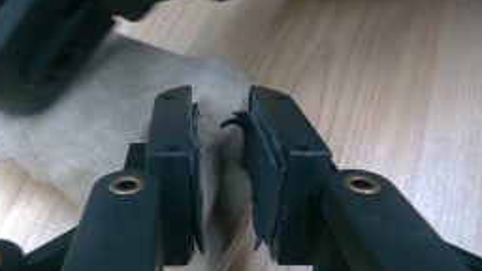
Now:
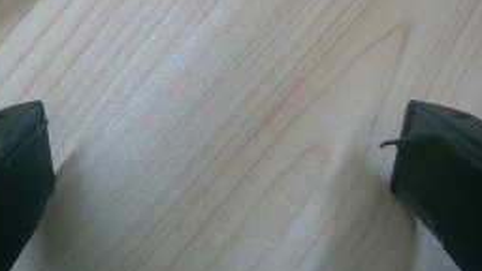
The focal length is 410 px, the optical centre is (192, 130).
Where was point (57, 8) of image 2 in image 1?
out of view
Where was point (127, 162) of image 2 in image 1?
out of view
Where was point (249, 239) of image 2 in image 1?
out of view
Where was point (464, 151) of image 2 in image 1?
on the gripper
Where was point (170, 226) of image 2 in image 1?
out of view
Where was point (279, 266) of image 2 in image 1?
out of view
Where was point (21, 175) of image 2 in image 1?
on the gripper
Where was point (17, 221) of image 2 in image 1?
on the gripper
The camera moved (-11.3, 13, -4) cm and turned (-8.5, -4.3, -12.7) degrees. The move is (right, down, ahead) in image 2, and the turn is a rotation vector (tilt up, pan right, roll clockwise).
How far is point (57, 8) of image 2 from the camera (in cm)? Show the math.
In image 1: out of view, so can't triangulate
Depth by eye ≈ 12.2 cm
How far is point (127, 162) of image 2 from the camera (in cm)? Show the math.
In image 1: out of view, so can't triangulate
Depth by eye ≈ 10.3 cm
